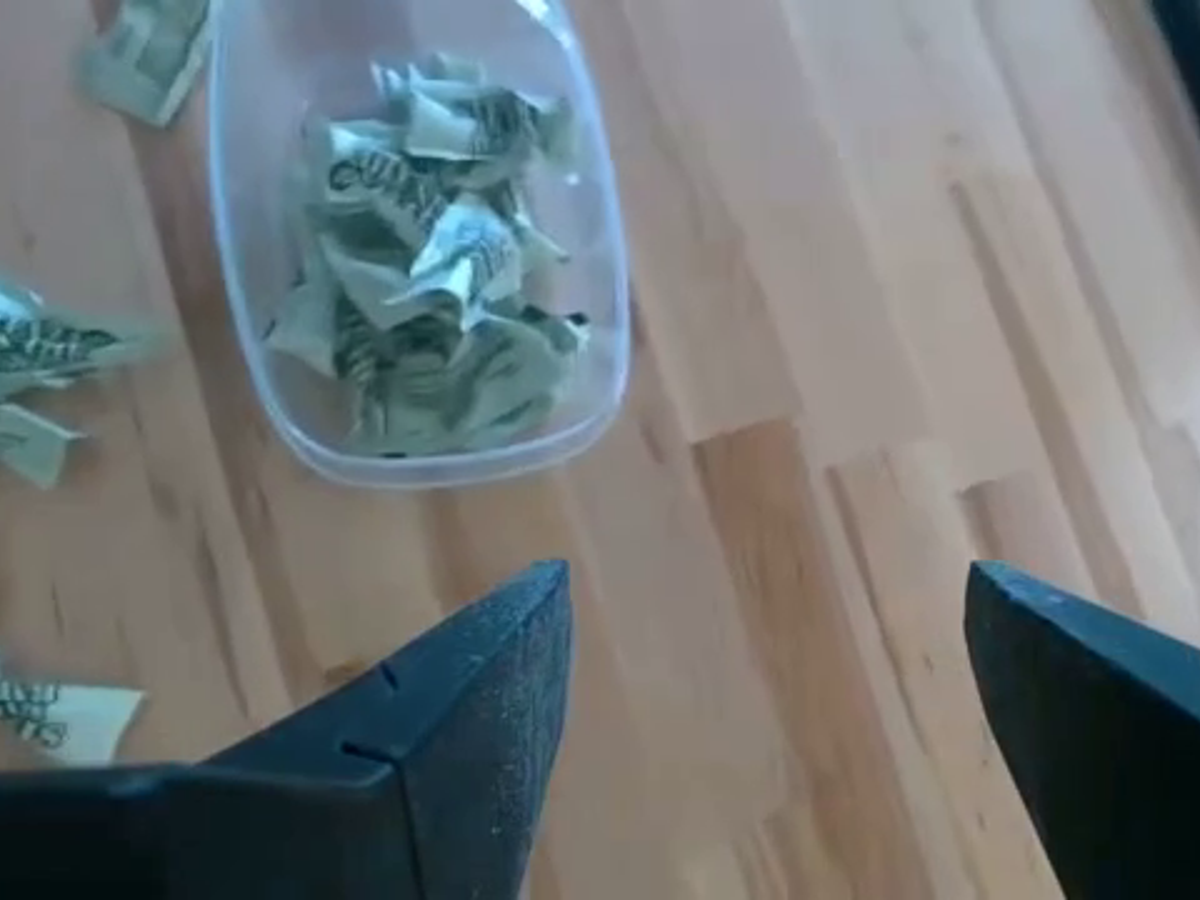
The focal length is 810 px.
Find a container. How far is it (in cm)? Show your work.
Position in the image: (298, 48)
Endpoints: (218, 245), (623, 245)
Span in the image = 623 - 218 = 405 px
Real span ≈ 12.0 cm
Depth = focal length × real span / span in the image = 810 × 12.0 / 405 = 24.0 cm
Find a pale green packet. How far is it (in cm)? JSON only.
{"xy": [8, 341], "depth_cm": 20.3}
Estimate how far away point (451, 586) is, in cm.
23.6
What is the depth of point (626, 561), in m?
0.252
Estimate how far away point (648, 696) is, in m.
0.247
